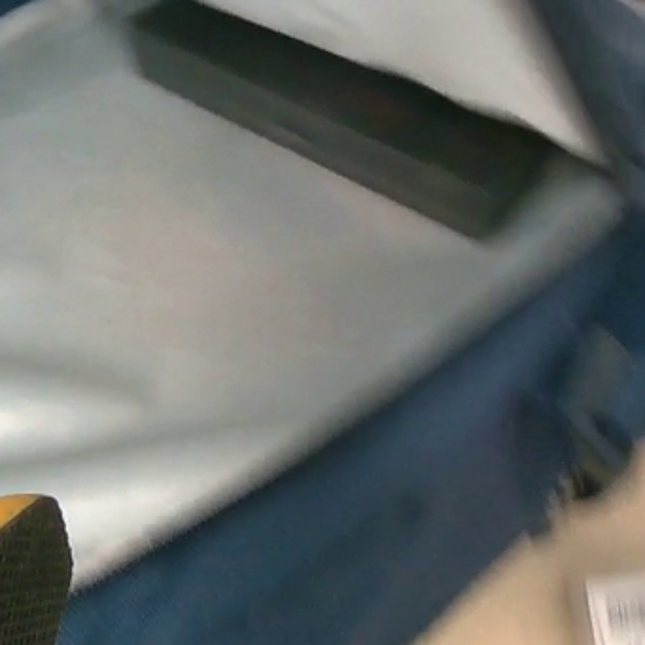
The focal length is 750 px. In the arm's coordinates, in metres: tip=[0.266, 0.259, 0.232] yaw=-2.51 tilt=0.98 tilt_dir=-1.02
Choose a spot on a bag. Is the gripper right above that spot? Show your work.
Bag: pixel (296, 403)
Going straight down, the gripper lands at: (304, 626)
Gap right in the picture ≈ -0.008 m
Gap up in the picture ≈ 0.070 m
Picture right, in the arm's axes = (cos(yaw), sin(yaw)) = (cos(-2.51), sin(-2.51)) = (-0.807, -0.590)
Picture up, in the arm's axes = (-sin(yaw), cos(yaw)) = (0.590, -0.807)
Move = gap right × picture right + gap up × picture up = -0.008 × (-0.807, -0.590) + 0.070 × (0.590, -0.807) = (0.048, -0.052) m
Target = tip + move = (0.266, 0.259) + (0.048, -0.052) = (0.314, 0.207) m
Distance to move = √(0.048² + (-0.052)²) = 0.071 m
Lined up (within 0.02 m)? 0.071 ≥ 0.02, so no
